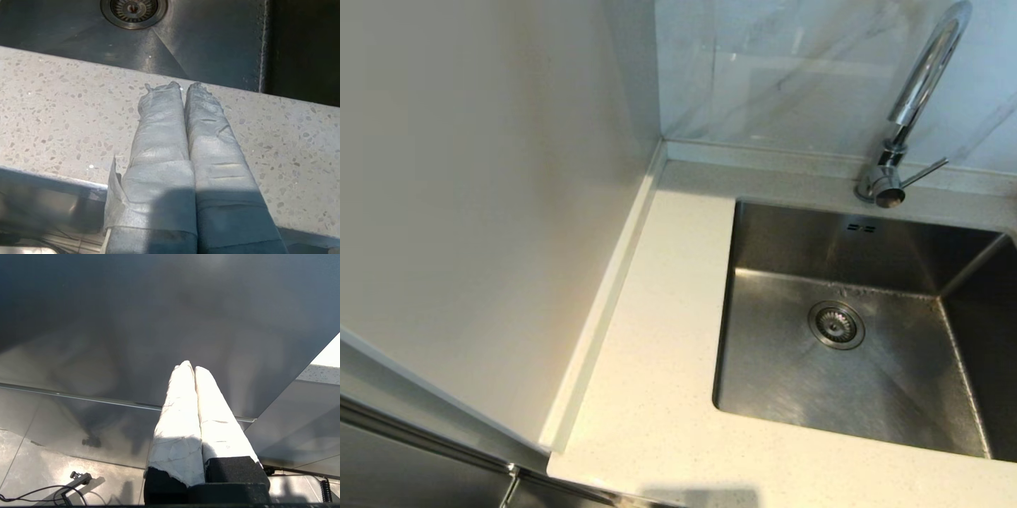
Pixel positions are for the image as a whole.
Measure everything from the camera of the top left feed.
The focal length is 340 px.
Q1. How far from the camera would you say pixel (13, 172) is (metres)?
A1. The camera is 0.234 m from pixel (13, 172).

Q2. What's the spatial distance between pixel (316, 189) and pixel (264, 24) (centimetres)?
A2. They're about 42.4 cm apart.

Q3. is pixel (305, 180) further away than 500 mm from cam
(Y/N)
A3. N

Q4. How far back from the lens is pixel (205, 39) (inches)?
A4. Around 22.5 in.

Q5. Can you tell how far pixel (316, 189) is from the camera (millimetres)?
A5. Estimated at 235 mm.

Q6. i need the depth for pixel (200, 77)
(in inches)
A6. Maybe 21.2 in.

